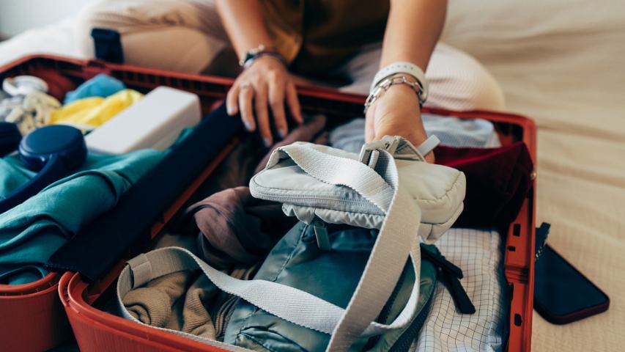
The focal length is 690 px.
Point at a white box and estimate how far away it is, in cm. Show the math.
Location: (148, 123)
Opposite edges: (88, 147), (199, 103)
Span in the image = sqrt((199 - 88)^2 + (147 - 103)^2) = 119 px
Actual span ≈ 16.3 cm
Distance = focal length * actual span / span in the image = 690 * 16.3 / 119 = 94.5 cm
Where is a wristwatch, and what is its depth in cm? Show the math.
Location: (260, 53)
Opposite edges: (239, 61), (279, 53)
Span in the image = sqrt((279 - 239)^2 + (61 - 53)^2) = 41 px
Actual span ≈ 6.2 cm
Distance = focal length * actual span / span in the image = 690 * 6.2 / 41 = 104.3 cm
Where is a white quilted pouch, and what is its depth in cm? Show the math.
Location: (349, 172)
Opposite edges: (254, 177), (464, 191)
Span in the image = sqrt((464 - 254)^2 + (191 - 177)^2) = 210 px
Actual span ≈ 20.0 cm
Distance = focal length * actual span / span in the image = 690 * 20.0 / 210 = 65.7 cm
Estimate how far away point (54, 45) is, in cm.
134.7
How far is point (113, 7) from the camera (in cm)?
115.5
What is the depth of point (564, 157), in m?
1.032
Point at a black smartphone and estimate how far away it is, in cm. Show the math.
Location: (564, 290)
Opposite edges: (535, 264), (593, 314)
Span in the image = sqrt((593 - 535)^2 + (314 - 264)^2) = 77 px
Actual span ≈ 8.9 cm
Distance = focal length * actual span / span in the image = 690 * 8.9 / 77 = 79.8 cm
